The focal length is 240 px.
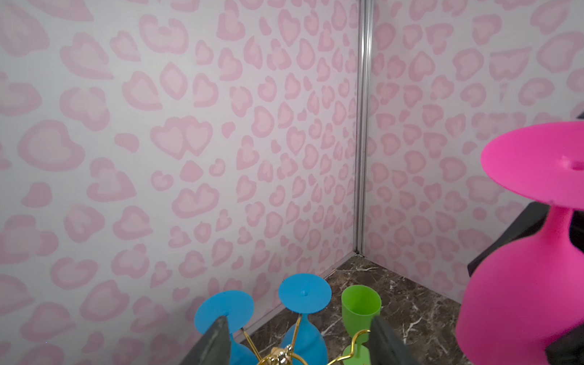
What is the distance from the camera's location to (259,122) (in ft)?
2.031

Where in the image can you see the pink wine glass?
(531, 312)

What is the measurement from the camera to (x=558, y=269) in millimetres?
135

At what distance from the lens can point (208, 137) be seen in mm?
538

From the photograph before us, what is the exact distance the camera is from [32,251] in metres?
0.379

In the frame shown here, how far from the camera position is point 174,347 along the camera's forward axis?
550 mm

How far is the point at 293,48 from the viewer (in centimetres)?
65.4

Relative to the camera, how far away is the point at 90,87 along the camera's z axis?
1.316 ft

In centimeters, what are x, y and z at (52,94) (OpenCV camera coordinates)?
(-35.5, -12.2, 37.4)

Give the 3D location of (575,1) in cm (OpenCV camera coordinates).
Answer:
(57.9, -34.4, 49.4)

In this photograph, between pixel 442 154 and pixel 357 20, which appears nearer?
pixel 442 154

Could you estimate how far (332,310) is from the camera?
2.300 ft

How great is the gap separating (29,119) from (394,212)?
3.046 ft

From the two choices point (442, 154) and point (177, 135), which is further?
point (442, 154)

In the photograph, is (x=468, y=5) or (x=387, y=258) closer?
(x=468, y=5)

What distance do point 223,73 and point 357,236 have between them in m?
0.746

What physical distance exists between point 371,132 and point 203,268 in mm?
680

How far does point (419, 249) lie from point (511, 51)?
58.0 cm
